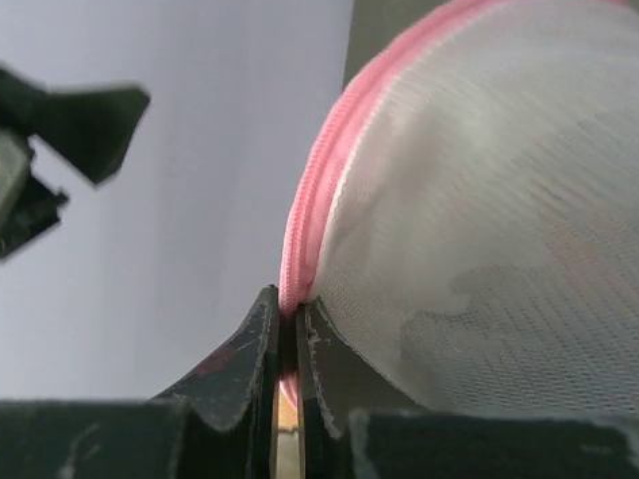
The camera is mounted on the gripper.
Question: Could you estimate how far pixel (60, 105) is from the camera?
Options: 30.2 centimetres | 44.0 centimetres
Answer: 30.2 centimetres

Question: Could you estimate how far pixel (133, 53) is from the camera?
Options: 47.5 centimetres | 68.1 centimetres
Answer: 68.1 centimetres

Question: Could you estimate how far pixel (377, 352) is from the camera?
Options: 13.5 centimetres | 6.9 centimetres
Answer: 13.5 centimetres

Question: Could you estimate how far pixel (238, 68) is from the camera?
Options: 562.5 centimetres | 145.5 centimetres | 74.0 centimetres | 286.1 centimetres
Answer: 74.0 centimetres

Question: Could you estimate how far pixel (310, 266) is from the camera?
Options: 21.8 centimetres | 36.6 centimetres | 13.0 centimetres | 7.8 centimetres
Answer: 13.0 centimetres

